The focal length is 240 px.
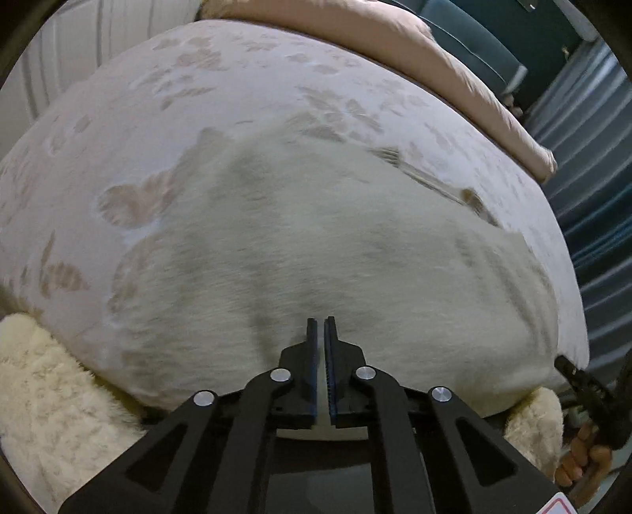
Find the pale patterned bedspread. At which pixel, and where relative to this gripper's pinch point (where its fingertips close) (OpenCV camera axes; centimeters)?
(158, 99), offset (-19.2, -23.5, 6.5)

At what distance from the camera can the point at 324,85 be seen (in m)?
0.337

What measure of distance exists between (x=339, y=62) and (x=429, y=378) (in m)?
0.642

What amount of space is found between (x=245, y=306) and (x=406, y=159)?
29.7cm

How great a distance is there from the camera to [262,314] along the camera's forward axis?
13.0 cm

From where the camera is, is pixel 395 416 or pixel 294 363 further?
pixel 294 363

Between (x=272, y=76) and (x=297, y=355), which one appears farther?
(x=272, y=76)

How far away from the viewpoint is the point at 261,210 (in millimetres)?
152

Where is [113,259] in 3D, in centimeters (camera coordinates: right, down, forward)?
(-14.0, -0.4, 12.5)

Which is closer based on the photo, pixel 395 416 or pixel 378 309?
pixel 395 416

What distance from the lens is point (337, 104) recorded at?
0.315m

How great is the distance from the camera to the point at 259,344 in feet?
0.406

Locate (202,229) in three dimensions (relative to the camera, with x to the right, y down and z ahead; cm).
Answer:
(-7.2, -2.2, 14.1)

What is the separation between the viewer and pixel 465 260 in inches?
7.98

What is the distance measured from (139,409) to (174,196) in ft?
0.497

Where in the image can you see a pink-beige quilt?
[454,67]

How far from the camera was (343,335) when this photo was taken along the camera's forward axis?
5.37 inches

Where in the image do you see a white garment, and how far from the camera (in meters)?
(316, 237), 0.154 meters

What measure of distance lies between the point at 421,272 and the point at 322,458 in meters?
0.175

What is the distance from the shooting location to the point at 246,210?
0.494 feet
